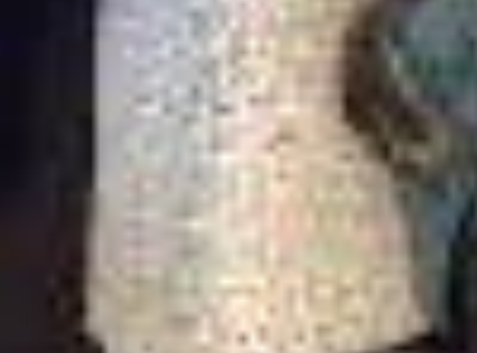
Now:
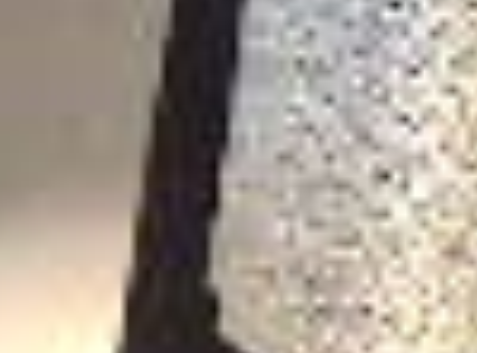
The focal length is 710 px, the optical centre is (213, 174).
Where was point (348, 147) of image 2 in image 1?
[191, 189]
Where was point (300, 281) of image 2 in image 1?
[161, 307]
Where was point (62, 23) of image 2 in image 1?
out of view
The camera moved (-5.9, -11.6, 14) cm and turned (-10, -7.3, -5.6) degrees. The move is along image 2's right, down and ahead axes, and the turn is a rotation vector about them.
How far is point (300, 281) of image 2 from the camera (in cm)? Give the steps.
Same point in image 1: (161, 307)
Lens distortion: small
Corrected for the turn = (161, 307) rotated by (10, 7.3, 5.6) degrees = (245, 180)
Parallax in y = 180 - 281 = -101 px
Pixels from centre = 180 - 174 = 6 px
Depth = (focal length * move down - pixels from centre * move ahead) / parallax = (710 * (-11.6) - 6 * 14) / (-101) = (-8236 - 84) / (-101) = -8320 / (-101) = 82.4 cm
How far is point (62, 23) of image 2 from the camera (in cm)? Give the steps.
Same point in image 1: out of view, so can't triangulate
Estimated depth: about 14.1 cm
